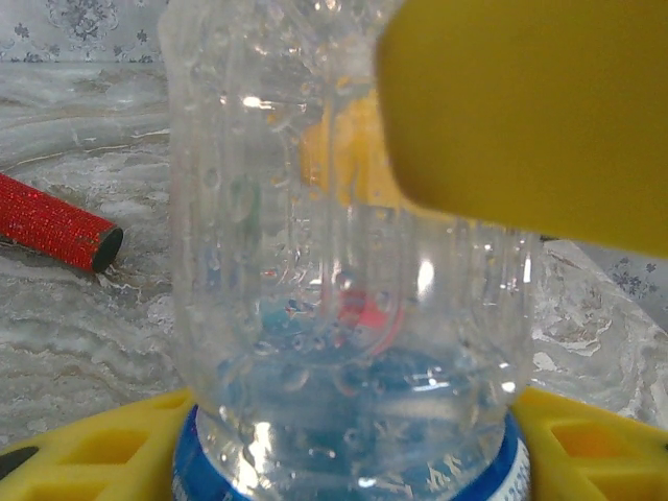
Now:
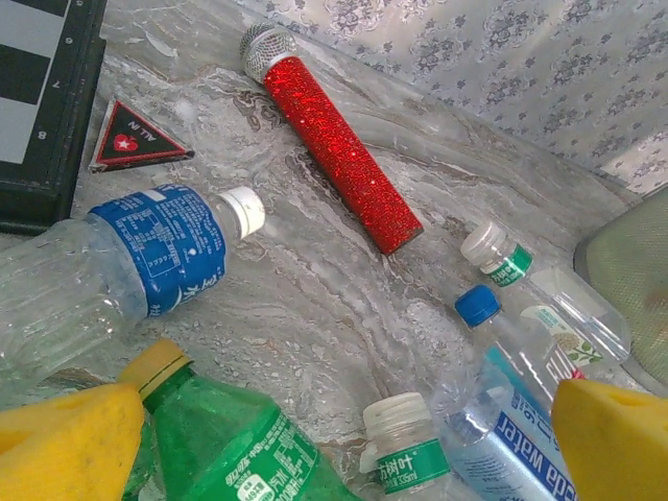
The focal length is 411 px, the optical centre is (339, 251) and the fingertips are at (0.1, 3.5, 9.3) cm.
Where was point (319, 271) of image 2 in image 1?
[11, 337]
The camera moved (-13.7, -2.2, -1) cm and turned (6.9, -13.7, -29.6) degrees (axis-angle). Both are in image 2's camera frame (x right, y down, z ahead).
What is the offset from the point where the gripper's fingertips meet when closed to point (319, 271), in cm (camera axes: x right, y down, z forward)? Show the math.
Same point in image 1: (11, 337)
Lens distortion: small
With the camera's turn undone = (11, 337) rotated by (-6.9, 13.7, 29.6) degrees = (133, 243)
Shift in x = 133 − 319 = -186 px
Pixels from centre = 133 − 339 = -206 px
Depth = (focal length × move right − pixels from centre × move ahead) / shift = (411 × (-13.7) − (-206) × (-1)) / (-186) = (-5630.7 − 206) / (-186) = -5836.7 / (-186) = 31.4 cm
Right of the camera = (x − centre x) × depth / focal length = (319 − 339) × 31.4 / 411 = -1.5 cm
Down from the camera = (y − centre y) × depth / focal length = (271 − 251) × 31.4 / 411 = 1.5 cm
From the fingertips = (right, down, depth) − fingertips = (-1.5, 1.5, 31.4) − (0.1, 3.5, 9.3) = (-1.6, -2.0, 22.1) cm
Between the fingers? no
